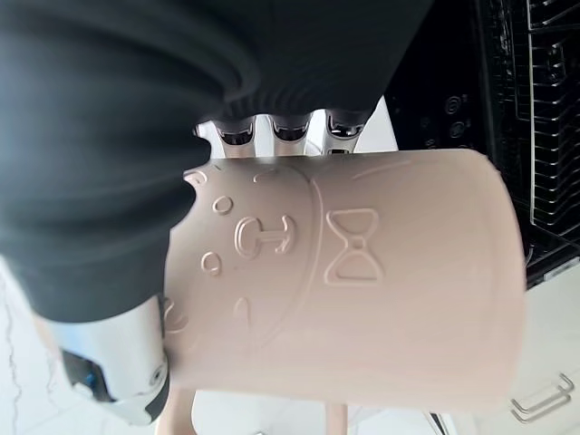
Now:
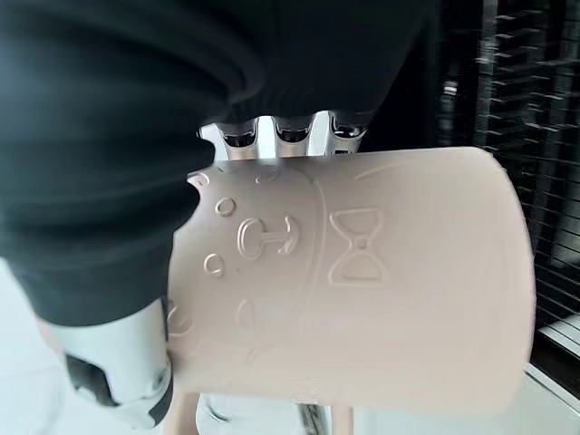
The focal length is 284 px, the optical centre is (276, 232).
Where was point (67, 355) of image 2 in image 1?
on the gripper
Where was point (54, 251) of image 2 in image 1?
on the gripper
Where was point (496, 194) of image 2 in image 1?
[472, 301]
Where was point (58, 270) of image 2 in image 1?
on the gripper
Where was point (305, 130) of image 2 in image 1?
on the gripper
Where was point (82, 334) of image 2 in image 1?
on the gripper
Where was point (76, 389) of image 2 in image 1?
on the gripper
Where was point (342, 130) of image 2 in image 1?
on the gripper
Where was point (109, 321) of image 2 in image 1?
on the gripper
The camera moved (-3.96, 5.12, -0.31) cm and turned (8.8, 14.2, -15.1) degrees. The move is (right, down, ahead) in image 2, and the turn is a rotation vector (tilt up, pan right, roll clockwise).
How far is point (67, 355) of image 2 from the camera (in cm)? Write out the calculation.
Match in image 1: it moves with the camera, so can't triangulate
Depth by eye ≈ 6.6 cm
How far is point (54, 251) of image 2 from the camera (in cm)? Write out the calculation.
Match in image 1: it moves with the camera, so can't triangulate
Depth by eye ≈ 5.1 cm
